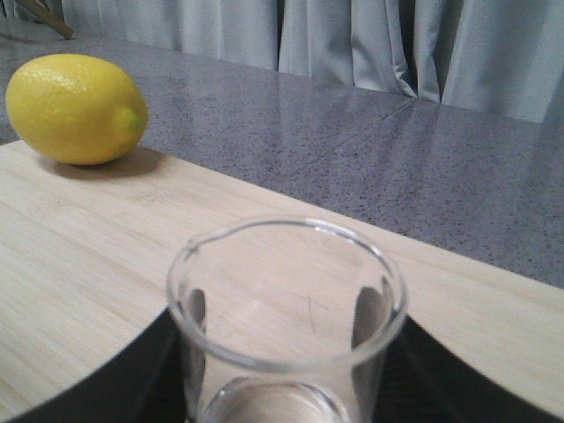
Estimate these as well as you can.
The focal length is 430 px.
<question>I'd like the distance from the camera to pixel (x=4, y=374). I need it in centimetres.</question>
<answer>14</answer>
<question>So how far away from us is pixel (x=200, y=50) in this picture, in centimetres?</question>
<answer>69</answer>
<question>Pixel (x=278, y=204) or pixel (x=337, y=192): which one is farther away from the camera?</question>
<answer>pixel (x=337, y=192)</answer>
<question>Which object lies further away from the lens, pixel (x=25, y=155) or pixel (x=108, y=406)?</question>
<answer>pixel (x=25, y=155)</answer>
